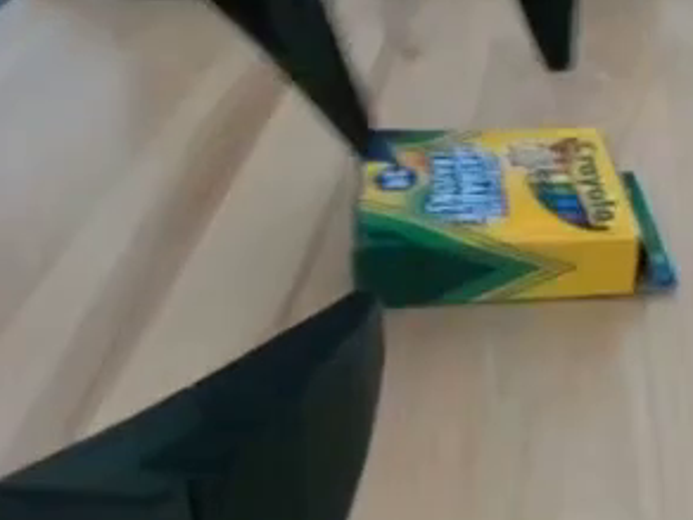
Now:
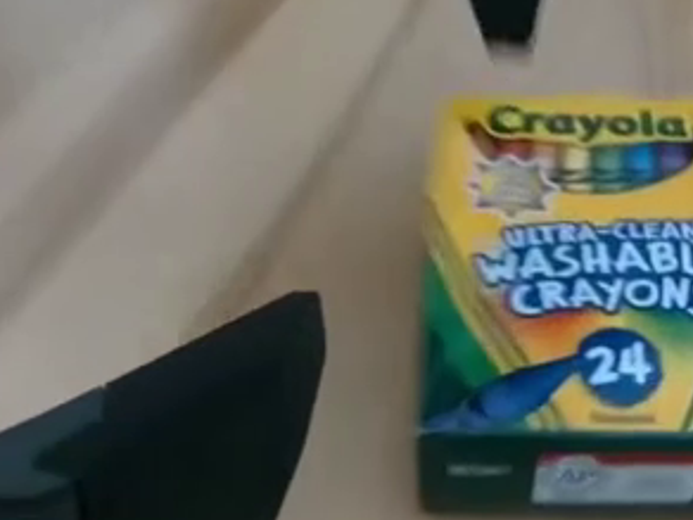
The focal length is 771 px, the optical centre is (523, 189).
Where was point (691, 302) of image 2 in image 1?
hidden
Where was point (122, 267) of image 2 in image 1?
[172, 360]
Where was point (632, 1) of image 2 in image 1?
[530, 106]
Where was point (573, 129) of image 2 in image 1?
moved
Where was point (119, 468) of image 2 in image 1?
on the gripper
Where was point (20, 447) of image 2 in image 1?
on the gripper
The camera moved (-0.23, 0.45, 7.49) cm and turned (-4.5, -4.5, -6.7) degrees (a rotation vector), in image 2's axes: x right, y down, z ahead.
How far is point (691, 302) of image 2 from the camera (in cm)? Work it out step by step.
In image 1: hidden, so can't triangulate
Estimated depth ~ 15.0 cm
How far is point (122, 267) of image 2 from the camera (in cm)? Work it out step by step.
In image 1: (172, 360)
Lens distortion: small
With the camera's turn undone = (172, 360) rotated by (4.5, 4.5, 6.7) degrees = (233, 257)
Parallax in x = 233 - 122 = 111 px
Pixels from centre = 233 - 523 = -290 px
Depth = (focal length * move right - pixels from centre * move ahead) / parallax = (771 * (-0.23) - (-290) * 7.49) / 111 = (-177.33 - (-2172.1)) / 111 = 1994.77 / 111 = 18.0 cm
